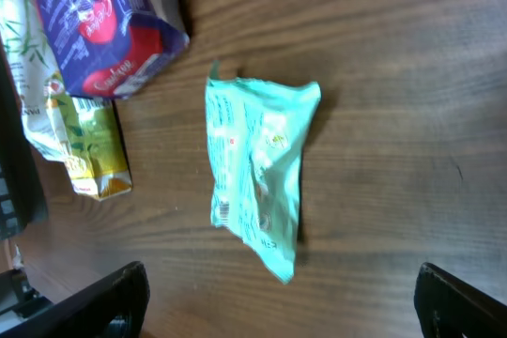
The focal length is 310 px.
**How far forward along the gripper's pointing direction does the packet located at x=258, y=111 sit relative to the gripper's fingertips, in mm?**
Around 92 millimetres to go.

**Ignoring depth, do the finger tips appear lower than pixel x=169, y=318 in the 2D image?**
No.

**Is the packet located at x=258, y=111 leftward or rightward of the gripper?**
Left.

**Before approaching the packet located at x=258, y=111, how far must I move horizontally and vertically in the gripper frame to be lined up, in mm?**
It's 12 millimetres to the left and 30 millimetres up in the gripper's frame.

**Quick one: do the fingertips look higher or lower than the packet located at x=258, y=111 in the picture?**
In the picture, the fingertips appear lower than the packet located at x=258, y=111.

